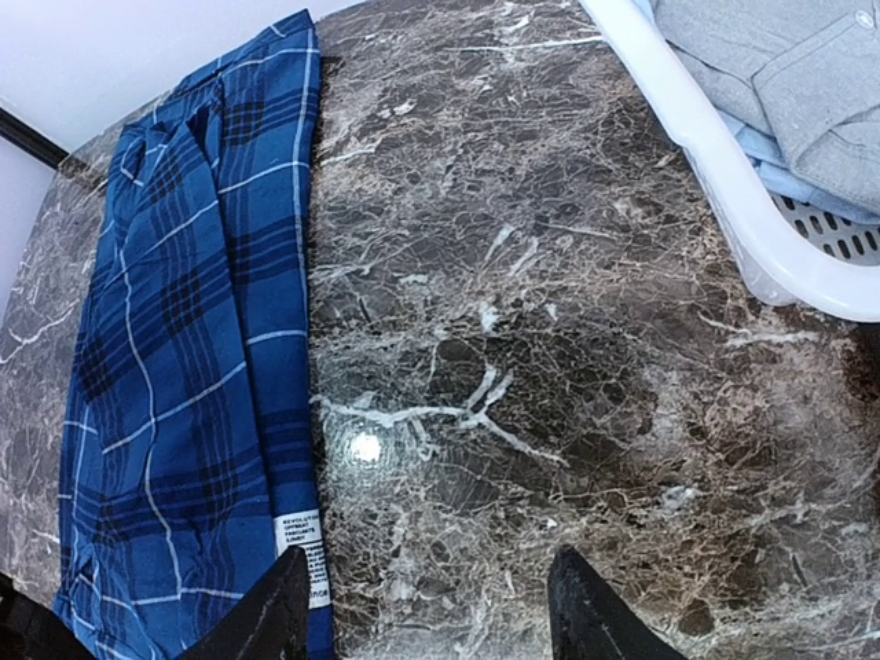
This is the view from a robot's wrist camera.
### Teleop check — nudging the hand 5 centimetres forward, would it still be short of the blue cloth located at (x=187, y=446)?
Yes.

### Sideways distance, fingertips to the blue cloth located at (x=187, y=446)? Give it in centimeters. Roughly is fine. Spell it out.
Fourteen centimetres to the left.

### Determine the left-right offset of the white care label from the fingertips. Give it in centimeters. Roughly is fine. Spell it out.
Seven centimetres to the left.

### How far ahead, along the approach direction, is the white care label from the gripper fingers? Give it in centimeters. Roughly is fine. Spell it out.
Nine centimetres.

